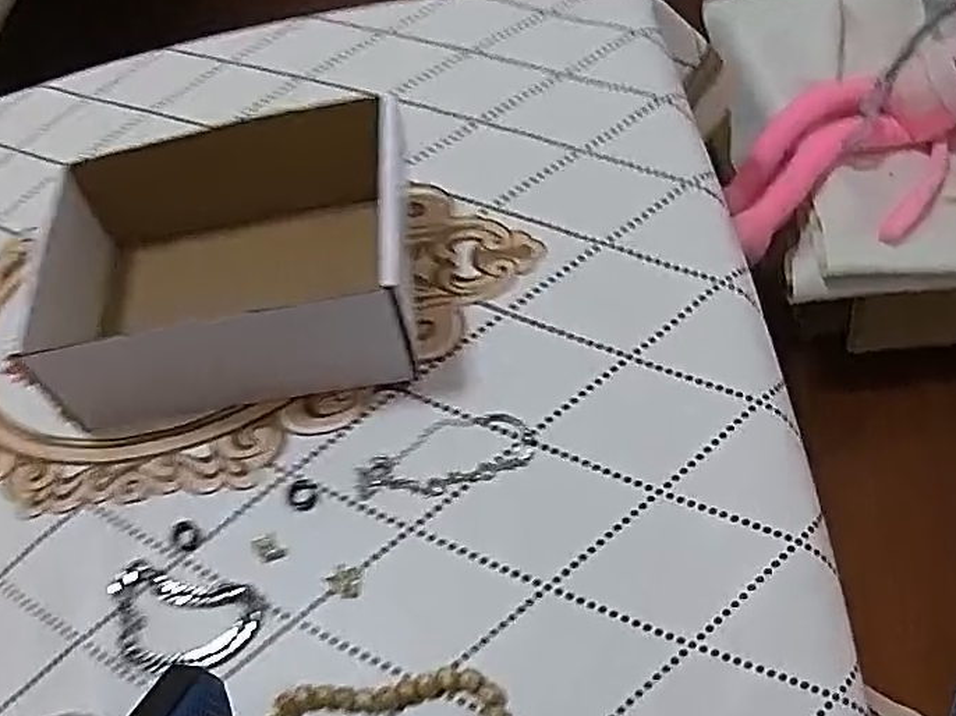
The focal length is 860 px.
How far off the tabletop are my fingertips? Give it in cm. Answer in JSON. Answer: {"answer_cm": 20.9}
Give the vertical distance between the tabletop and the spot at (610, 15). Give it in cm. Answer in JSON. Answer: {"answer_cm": 0.0}
